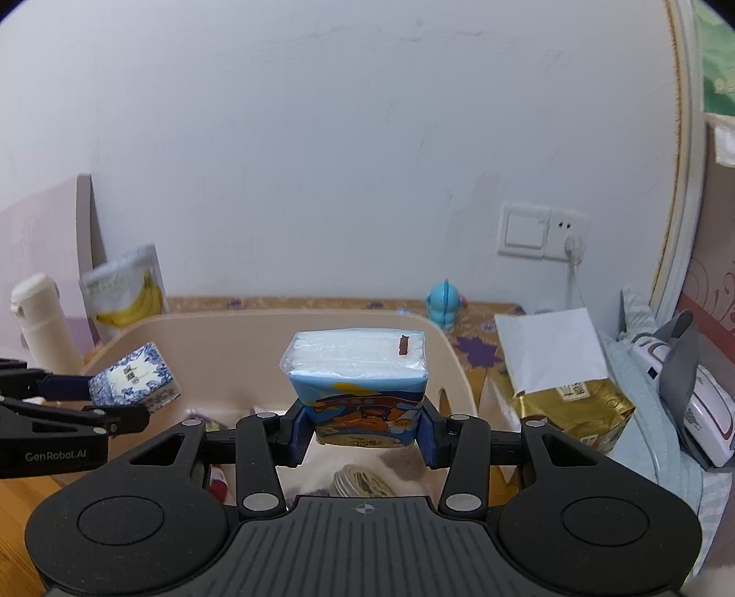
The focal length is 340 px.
farther object (the point at 216,177 | the point at 548,318): point at 216,177
the point at 560,266 distance from lens (inches): 21
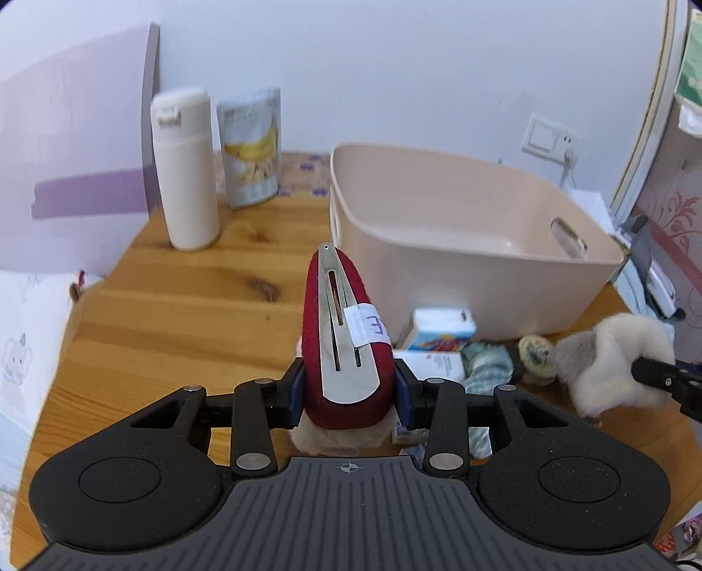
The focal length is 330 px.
farther object (the point at 457,222 | the point at 147,471): point at 457,222
the point at 500,104 distance from lens (inches): 22
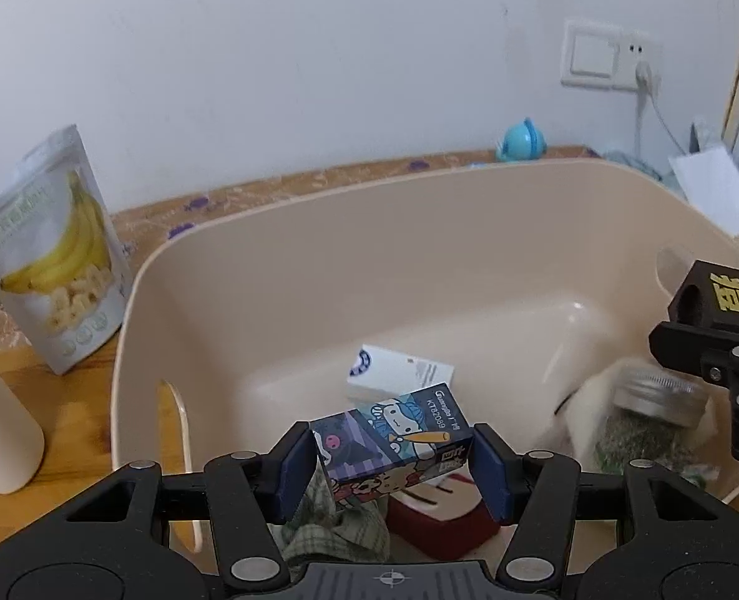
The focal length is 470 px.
farther object (the point at 337,432 | the point at 40,474): point at 40,474
the point at 42,503 distance from lens (inches): 9
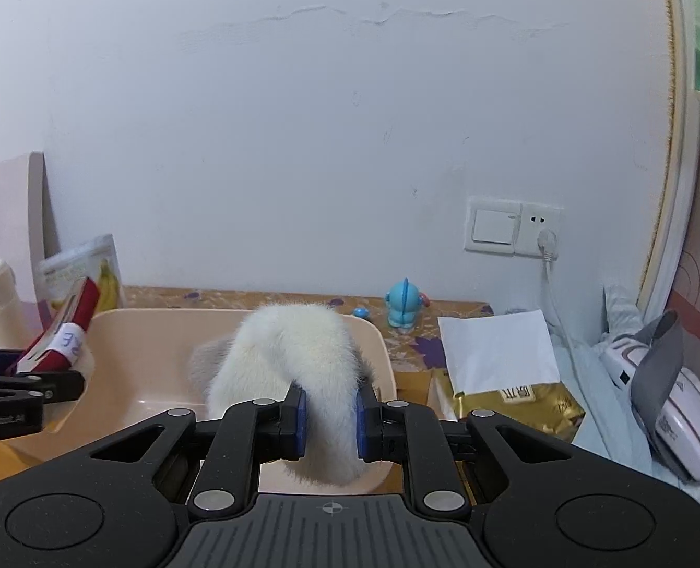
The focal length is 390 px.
farther object (the point at 480,417 | the point at 209,125): point at 209,125
the point at 341,90 distance from lens (inches): 20
